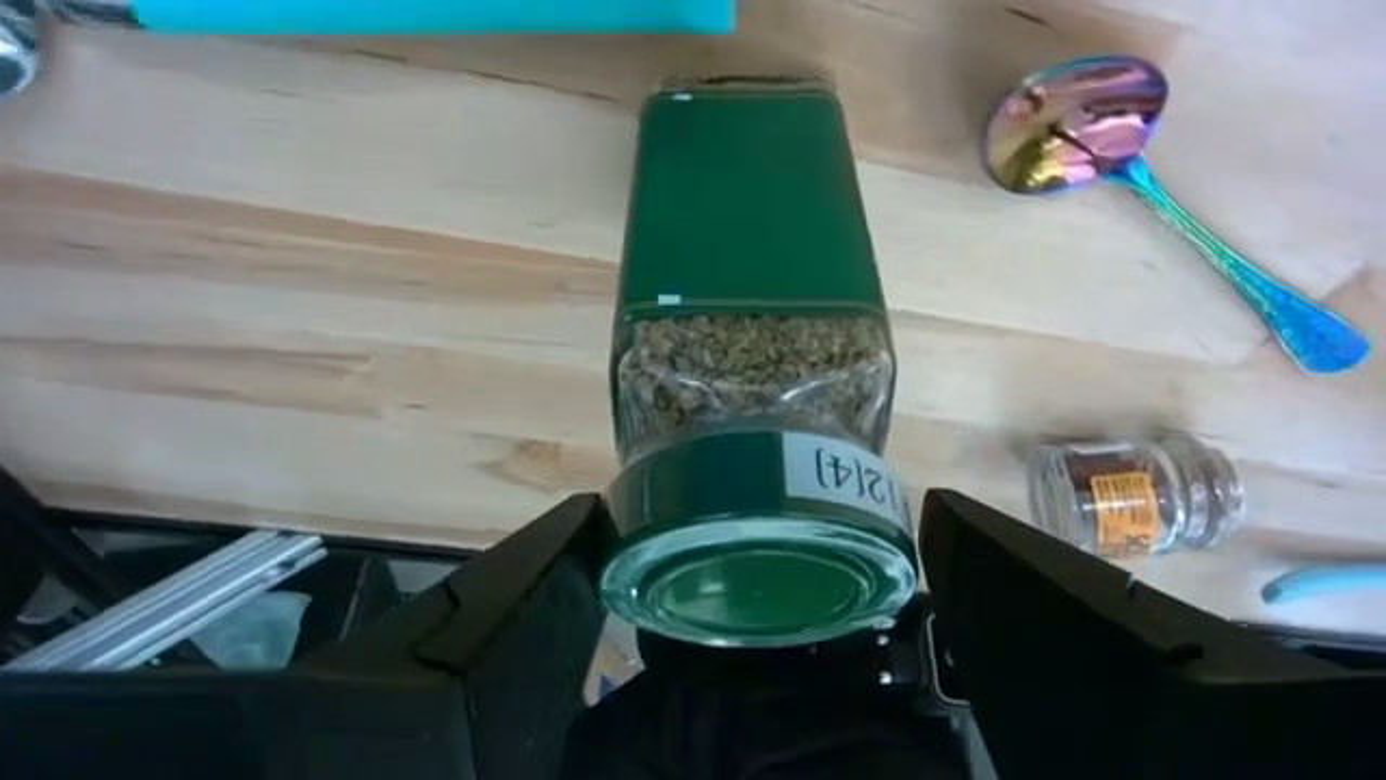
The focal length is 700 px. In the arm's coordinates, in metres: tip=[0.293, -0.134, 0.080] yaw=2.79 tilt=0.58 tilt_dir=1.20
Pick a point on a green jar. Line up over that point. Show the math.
Green jar: at (756, 349)
Going straight down, the gripper lands at: (764, 518)
Gap right in the image ≈ -0.002 m
Gap up in the image ≈ 0.026 m
Image right, in the arm's axes = (cos(yaw), sin(yaw)) = (cos(2.79), sin(2.79)) = (-0.939, 0.344)
Image up, in the arm's axes = (-sin(yaw), cos(yaw)) = (-0.344, -0.939)
Move = gap right * image right + gap up * image up = -0.002 * (-0.939, 0.344) + 0.026 * (-0.344, -0.939) = (-0.007, -0.025) m
Goal = tip + move = (0.293, -0.134) + (-0.007, -0.025) = (0.286, -0.159) m
Distance to move = sqrt((-0.007)^2 + (-0.025)^2) = 0.026 m
Already lined up (within 0.02 m)? 0.026 >= 0.02, so no
